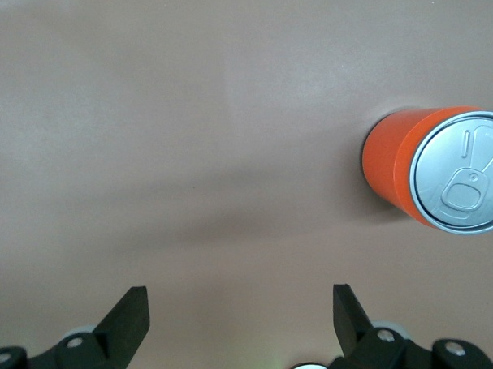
[request] For the fingertips to meet the orange can, what sideways, vertical and forward/back shift is required? Answer in a sentence.
[reply] It's 0.255 meters to the right, 0.046 meters up and 0.254 meters forward.
